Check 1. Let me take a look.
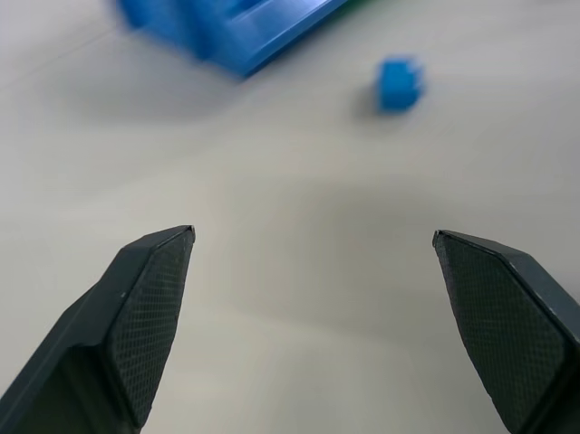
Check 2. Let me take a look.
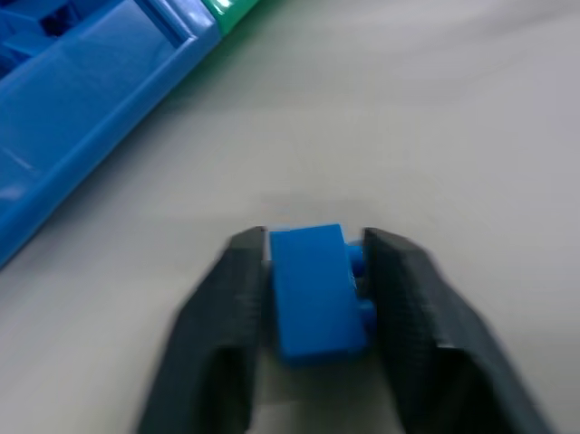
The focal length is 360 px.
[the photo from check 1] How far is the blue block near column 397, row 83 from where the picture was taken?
around 19.2 cm
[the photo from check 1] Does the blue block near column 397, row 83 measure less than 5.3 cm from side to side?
yes
